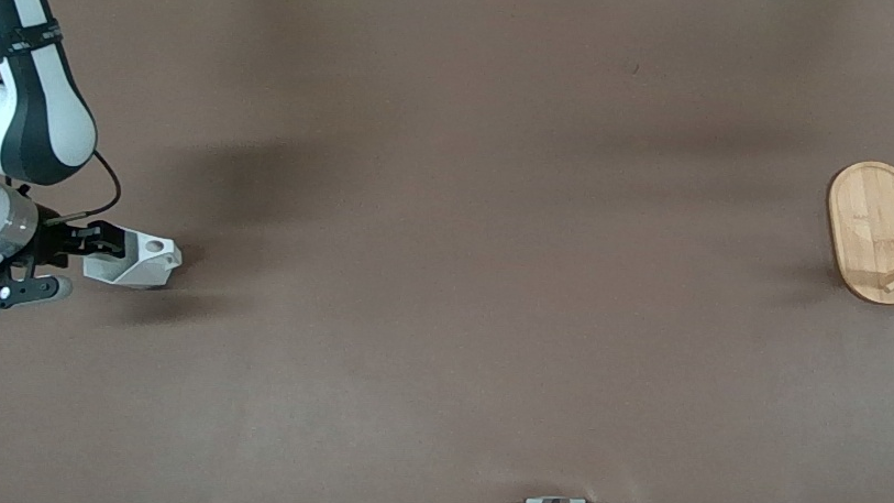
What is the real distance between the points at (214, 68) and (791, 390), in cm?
105.3
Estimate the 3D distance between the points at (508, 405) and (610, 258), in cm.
26.0
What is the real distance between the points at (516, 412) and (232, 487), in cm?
40.0
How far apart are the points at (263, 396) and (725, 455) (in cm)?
65.7
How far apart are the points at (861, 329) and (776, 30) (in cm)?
50.3
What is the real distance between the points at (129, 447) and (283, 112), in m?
0.536
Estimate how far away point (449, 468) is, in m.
0.988
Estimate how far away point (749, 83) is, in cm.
118.4
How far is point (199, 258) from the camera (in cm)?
110.4
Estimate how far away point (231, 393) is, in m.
1.028
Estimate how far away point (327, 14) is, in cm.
124.4
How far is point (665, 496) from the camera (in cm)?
97.0
